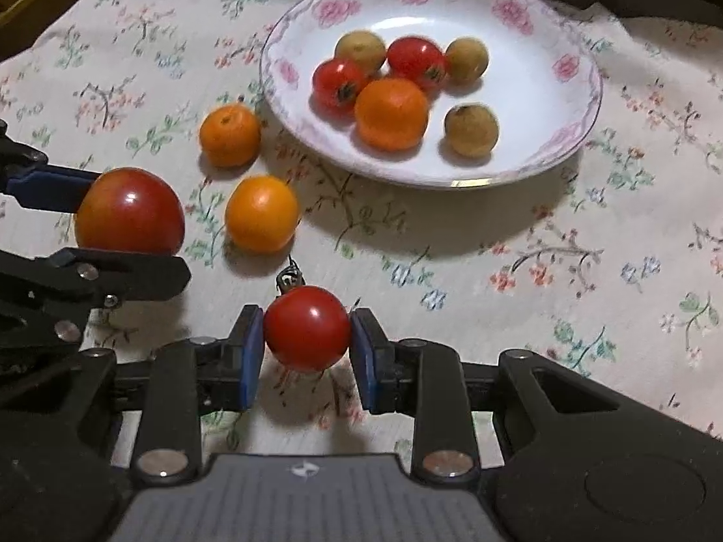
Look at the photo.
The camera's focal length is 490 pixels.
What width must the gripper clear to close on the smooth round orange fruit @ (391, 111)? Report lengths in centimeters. about 3.6 cm
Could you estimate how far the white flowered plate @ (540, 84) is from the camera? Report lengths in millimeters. about 247 mm
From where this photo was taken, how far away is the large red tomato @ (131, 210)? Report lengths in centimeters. about 16.4 cm
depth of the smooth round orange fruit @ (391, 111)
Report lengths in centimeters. about 22.1 cm
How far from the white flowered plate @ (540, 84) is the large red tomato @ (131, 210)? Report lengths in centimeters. about 22.4 cm
